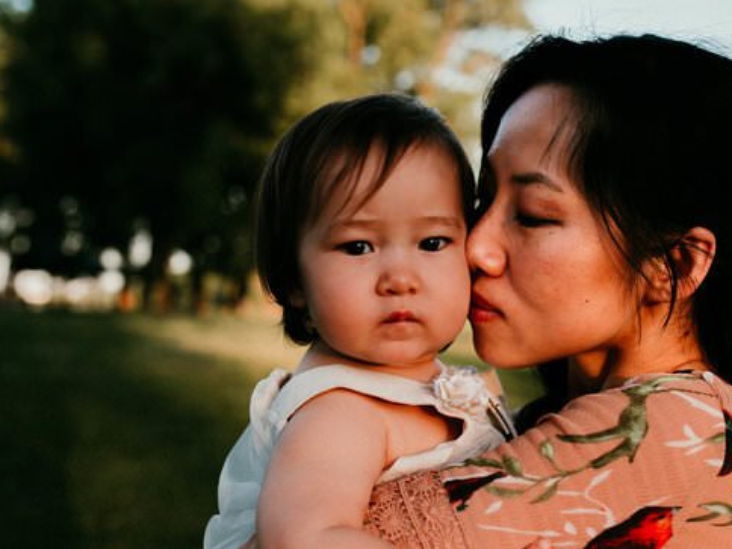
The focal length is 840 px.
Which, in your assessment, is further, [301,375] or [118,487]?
[118,487]

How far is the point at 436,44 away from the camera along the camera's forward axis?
2979 centimetres

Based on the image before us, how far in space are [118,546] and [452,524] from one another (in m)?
4.39

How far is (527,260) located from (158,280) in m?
23.8

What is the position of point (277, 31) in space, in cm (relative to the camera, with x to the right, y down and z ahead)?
(-202, -560, 1953)

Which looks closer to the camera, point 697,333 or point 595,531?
point 595,531

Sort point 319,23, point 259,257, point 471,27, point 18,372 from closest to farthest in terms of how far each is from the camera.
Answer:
point 259,257 < point 18,372 < point 319,23 < point 471,27

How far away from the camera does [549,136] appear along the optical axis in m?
1.59

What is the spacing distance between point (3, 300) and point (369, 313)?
42.5m

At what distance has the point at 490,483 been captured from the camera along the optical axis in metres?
1.31

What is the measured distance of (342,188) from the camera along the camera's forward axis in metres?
1.63

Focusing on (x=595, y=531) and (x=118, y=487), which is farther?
(x=118, y=487)

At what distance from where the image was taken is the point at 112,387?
9778 mm

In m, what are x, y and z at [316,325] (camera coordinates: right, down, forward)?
(-0.09, 0.10, 1.63)

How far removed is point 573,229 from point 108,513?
195 inches

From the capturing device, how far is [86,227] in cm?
2568

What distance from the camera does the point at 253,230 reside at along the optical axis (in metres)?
1.94

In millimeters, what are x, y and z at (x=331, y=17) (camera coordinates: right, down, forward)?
(-810, -6192, 20359)

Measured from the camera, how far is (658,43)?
1.64m

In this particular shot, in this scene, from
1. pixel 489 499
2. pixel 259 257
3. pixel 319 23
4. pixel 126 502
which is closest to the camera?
pixel 489 499

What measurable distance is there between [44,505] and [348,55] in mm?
23144

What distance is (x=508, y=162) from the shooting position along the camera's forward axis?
166 cm

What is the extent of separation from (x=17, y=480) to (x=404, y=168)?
5.65 m
